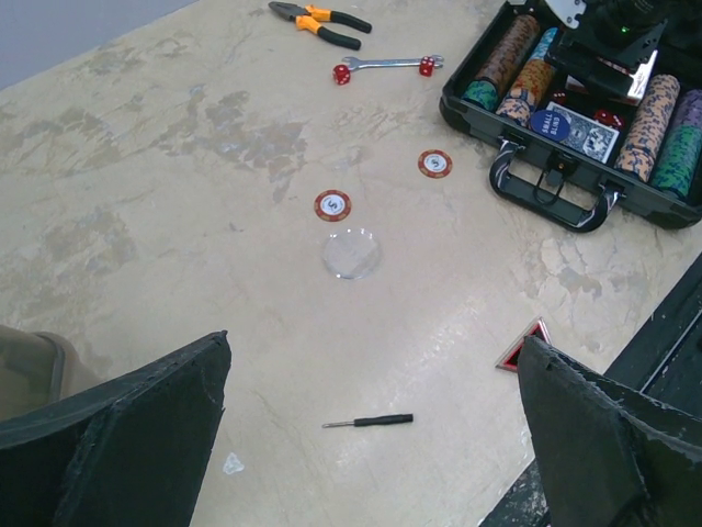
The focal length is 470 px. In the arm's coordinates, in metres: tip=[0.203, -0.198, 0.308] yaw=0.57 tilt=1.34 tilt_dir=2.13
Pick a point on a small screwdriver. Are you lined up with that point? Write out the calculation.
Small screwdriver: pixel (404, 417)
Spot straight below the gripper: (371, 458)
Gap right in the image ~ 0.028 m
Gap up in the image ~ 0.033 m
Image right, in the arm's axes = (cos(yaw), sin(yaw)) = (cos(0.57), sin(0.57)) = (0.842, 0.540)
Image up, in the arm's axes = (-sin(yaw), cos(yaw)) = (-0.540, 0.842)
Move = gap right * image right + gap up * image up = 0.028 * (0.842, 0.540) + 0.033 * (-0.540, 0.842) = (0.006, 0.043) m
New position = tip + move = (0.203, -0.198) + (0.006, 0.043) = (0.209, -0.155) m
Distance to move = sqrt(0.006**2 + 0.043**2) = 0.043 m
Lined up (within 0.02 m)? 0.043 >= 0.02, so no
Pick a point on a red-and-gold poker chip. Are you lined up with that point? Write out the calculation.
Red-and-gold poker chip: pixel (332, 202)
Spot straight below the gripper: (371, 458)
Gap right in the image ~ -0.049 m
Gap up in the image ~ 0.261 m
Image right, in the arm's axes = (cos(yaw), sin(yaw)) = (cos(0.57), sin(0.57)) = (0.842, 0.540)
Image up, in the arm's axes = (-sin(yaw), cos(yaw)) = (-0.540, 0.842)
Move = gap right * image right + gap up * image up = -0.049 * (0.842, 0.540) + 0.261 * (-0.540, 0.842) = (-0.182, 0.193) m
New position = tip + move = (0.203, -0.198) + (-0.182, 0.193) = (0.021, -0.005) m
Distance to move = sqrt((-0.182)**2 + 0.193**2) = 0.265 m
Lined up (within 0.02 m)? 0.265 >= 0.02, so no
